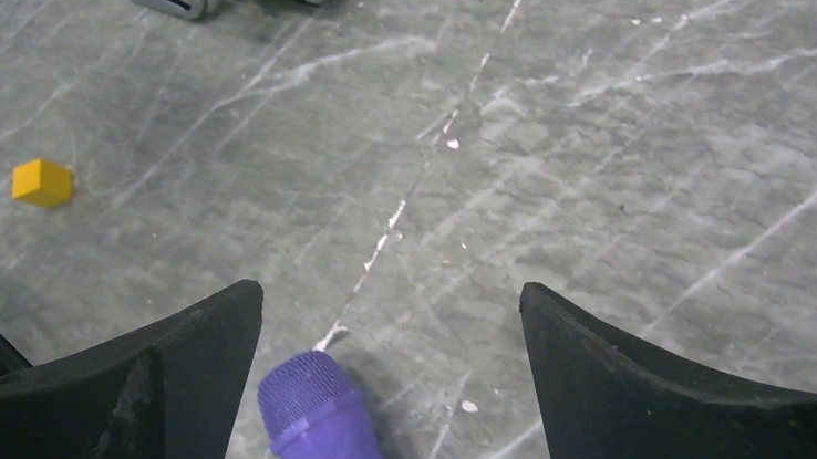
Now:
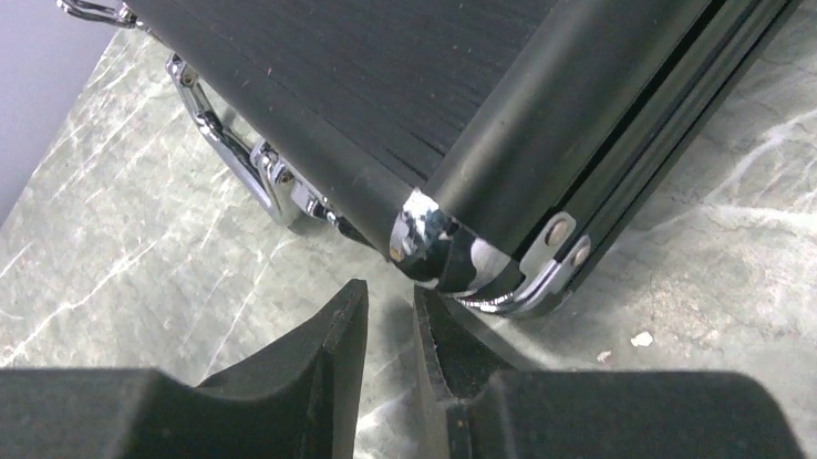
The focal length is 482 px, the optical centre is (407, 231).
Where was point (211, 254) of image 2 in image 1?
[143, 54]
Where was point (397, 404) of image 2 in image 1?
[270, 65]
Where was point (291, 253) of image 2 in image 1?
[200, 33]
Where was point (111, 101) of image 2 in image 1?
[14, 4]
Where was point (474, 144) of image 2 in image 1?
out of view
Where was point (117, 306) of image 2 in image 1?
[66, 110]
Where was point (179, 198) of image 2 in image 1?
[107, 37]
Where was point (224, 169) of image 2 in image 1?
[141, 12]
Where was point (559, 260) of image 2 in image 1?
out of view
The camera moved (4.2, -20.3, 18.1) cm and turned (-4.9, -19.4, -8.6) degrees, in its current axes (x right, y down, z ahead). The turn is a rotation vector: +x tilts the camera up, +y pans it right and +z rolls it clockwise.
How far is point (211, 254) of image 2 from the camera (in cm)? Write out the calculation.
Same point in image 1: (143, 54)
Lens distortion: small
Corrected for the turn = (143, 54) rotated by (4.9, 19.4, 8.6) degrees = (351, 4)
Parallax in y = 4 - 254 = -250 px
Pixels from centre = 4 - 231 = -227 px
Depth = (focal length · move down - pixels from centre · move ahead) / parallax = (482 · (-20.3) - (-227) · 18.1) / (-250) = (-9784.6 - (-4108.7)) / (-250) = -5675.9 / (-250) = 22.7 cm
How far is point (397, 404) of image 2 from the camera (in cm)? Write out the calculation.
Same point in image 1: (270, 65)
Lens distortion: small
Corrected for the turn = (270, 65) rotated by (4.9, 19.4, 8.6) degrees = (464, 16)
Parallax in y = 16 - 404 = -388 px
Pixels from centre = 16 - 231 = -215 px
Depth = (focal length · move down - pixels from centre · move ahead) / parallax = (482 · (-20.3) - (-215) · 18.1) / (-388) = (-9784.6 - (-3891.5)) / (-388) = -5893.1 / (-388) = 15.2 cm
